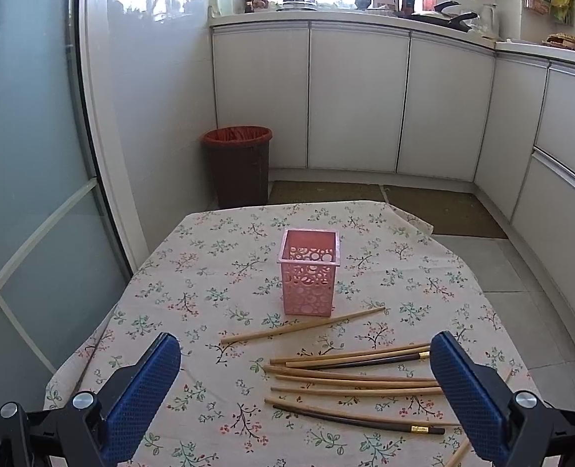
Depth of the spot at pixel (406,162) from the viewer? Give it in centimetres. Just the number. 129.9
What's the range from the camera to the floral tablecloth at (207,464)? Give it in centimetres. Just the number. 24.8
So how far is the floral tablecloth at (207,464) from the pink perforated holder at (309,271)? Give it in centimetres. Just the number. 26.1
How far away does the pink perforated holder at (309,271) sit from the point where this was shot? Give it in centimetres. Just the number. 38.3
